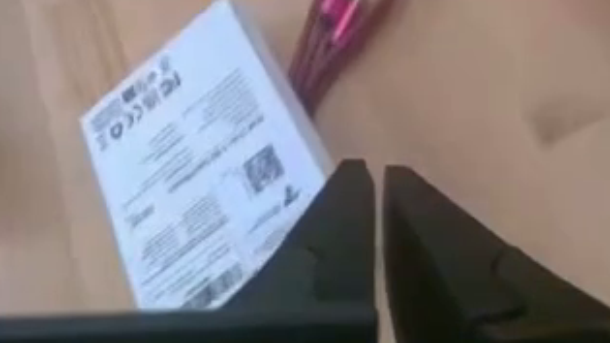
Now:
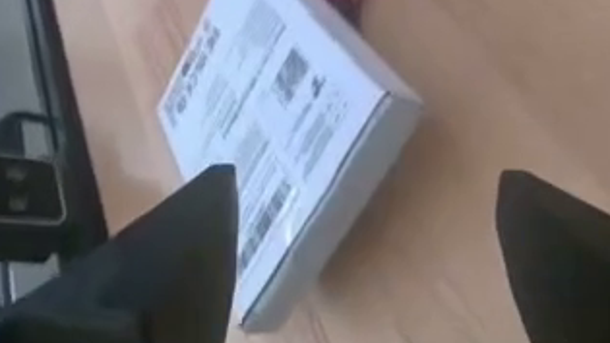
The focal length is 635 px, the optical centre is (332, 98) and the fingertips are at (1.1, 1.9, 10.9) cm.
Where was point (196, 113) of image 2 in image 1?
[136, 149]
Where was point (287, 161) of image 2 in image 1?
[245, 249]
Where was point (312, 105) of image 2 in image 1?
[281, 210]
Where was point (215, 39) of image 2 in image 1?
[174, 86]
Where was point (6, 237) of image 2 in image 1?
out of view
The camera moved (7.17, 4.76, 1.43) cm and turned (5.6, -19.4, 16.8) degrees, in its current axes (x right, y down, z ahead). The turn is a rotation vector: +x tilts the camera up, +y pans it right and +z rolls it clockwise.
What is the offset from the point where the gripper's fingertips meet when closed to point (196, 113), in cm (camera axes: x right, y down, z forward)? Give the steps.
Same point in image 1: (136, 149)
Lens distortion: small
With the camera's turn undone = (136, 149) rotated by (-5.6, 19.4, -16.8) degrees = (384, 231)
Shift in x = 384 - 196 = 188 px
Pixels from centre = 384 - 332 = 52 px
Depth = (focal length * move right - pixels from centre * move ahead) / shift = (635 * 7.17 - 52 * 1.43) / 188 = (4552.95 - 74.36) / 188 = 4478.59 / 188 = 23.8 cm
Right of the camera = (x - centre x) * depth / focal length = (196 - 332) * 23.8 / 635 = -5.1 cm
Down from the camera = (y - centre y) * depth / focal length = (113 - 98) * 23.8 / 635 = 0.6 cm
From the fingertips = (right, down, depth) - fingertips = (-5.1, 0.6, 23.8) - (1.1, 1.9, 10.9) = (-6.2, -1.3, 12.9) cm
Between the fingers? no
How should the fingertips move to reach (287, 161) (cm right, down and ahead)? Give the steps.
Same point in image 1: (245, 249)
Lens distortion: small
With the camera's turn undone = (245, 249) rotated by (-5.6, 19.4, -16.8) degrees = (520, 308)
Shift in x = 520 - 287 = 233 px
Pixels from centre = 520 - 332 = 188 px
Depth = (focal length * move right - pixels from centre * move ahead) / shift = (635 * 7.17 - 188 * 1.43) / 233 = (4552.95 - 268.84) / 233 = 4284.11 / 233 = 18.4 cm
Right of the camera = (x - centre x) * depth / focal length = (287 - 332) * 18.4 / 635 = -1.3 cm
Down from the camera = (y - centre y) * depth / focal length = (161 - 98) * 18.4 / 635 = 1.8 cm
From the fingertips = (right, down, depth) - fingertips = (-1.3, 1.8, 18.4) - (1.1, 1.9, 10.9) = (-2.4, -0.1, 7.5) cm
Between the fingers? no
